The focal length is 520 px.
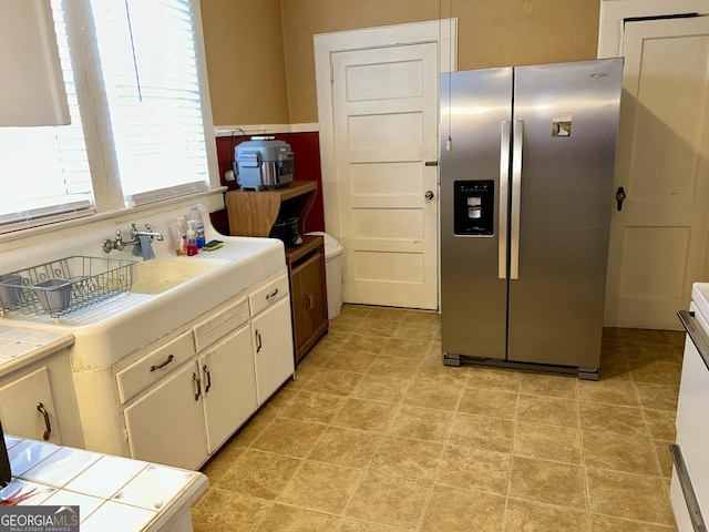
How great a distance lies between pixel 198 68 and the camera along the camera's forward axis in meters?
2.96

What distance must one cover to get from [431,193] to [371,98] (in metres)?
0.85

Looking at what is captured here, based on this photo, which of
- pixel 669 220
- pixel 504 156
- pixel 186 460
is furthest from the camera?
pixel 669 220

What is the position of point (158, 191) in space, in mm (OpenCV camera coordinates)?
(-1014, -388, 2701)

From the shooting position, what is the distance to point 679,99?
10.9 feet

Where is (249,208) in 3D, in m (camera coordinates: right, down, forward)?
(-0.63, -0.34, 3.13)

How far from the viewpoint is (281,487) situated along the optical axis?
87.9 inches

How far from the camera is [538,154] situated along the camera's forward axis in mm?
2787

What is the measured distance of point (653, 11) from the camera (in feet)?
10.6

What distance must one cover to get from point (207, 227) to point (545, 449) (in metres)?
2.11

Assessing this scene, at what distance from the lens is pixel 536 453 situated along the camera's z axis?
94.0 inches

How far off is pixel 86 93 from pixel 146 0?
2.16 ft

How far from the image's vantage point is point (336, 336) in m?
3.81

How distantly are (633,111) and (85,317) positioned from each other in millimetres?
3400

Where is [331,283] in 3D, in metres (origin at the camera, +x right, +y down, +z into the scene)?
(-0.18, 0.13, 4.02)

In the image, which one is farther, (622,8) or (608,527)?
(622,8)

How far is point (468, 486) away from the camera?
86.4 inches

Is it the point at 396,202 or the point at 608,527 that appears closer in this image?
the point at 608,527

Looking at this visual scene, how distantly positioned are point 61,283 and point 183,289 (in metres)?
0.42

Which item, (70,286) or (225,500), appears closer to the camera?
(70,286)

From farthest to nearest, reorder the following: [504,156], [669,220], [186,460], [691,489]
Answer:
[669,220] → [504,156] → [186,460] → [691,489]

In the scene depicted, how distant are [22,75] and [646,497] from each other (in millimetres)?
2528

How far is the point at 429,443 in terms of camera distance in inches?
98.2
